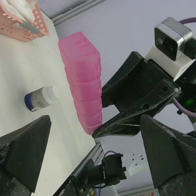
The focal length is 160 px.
distance from camera to the white pill bottle near column 41, row 98 ... 38.8 centimetres
lateral correction for the pink lattice basket near column 25, row 30 ... Left
the white pill bottle near column 41, row 98 side relative to gripper (left/right) ... Left
viewer distance to the strip near column 82, row 81 ... 14.1 centimetres
